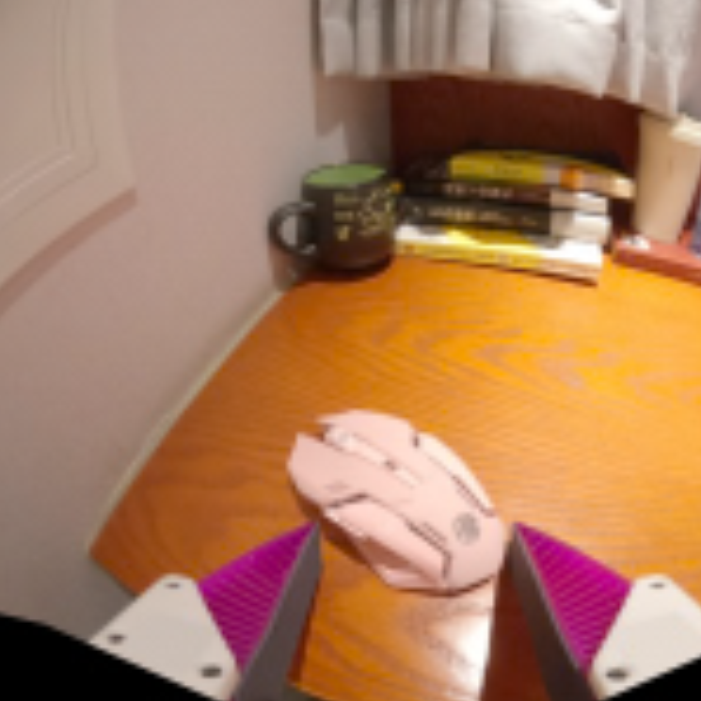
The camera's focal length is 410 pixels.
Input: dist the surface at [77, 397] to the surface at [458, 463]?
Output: 21.9 centimeters.
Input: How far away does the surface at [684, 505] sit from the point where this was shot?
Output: 16.8 centimeters.
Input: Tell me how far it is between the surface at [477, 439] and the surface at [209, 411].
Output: 18.7 centimeters.
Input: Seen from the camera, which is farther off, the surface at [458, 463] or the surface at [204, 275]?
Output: The surface at [204, 275].
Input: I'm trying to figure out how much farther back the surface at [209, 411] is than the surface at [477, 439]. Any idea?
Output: 5.0 centimeters.
